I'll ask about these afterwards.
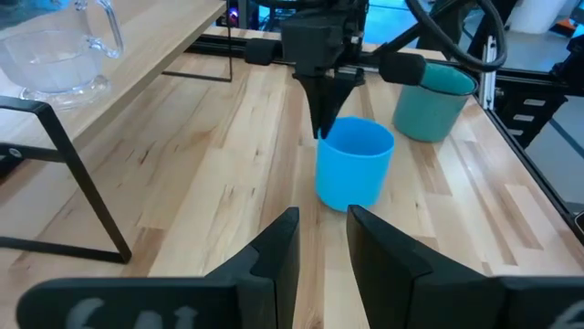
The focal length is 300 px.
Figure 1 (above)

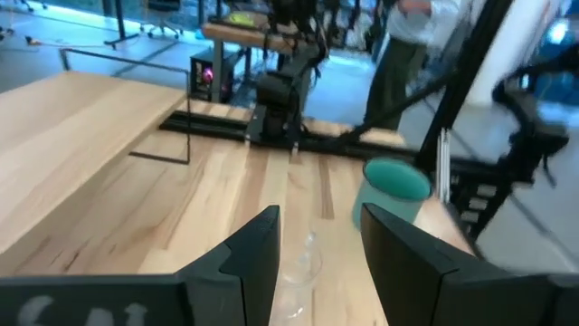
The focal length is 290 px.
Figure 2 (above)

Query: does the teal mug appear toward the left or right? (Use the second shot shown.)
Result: Right
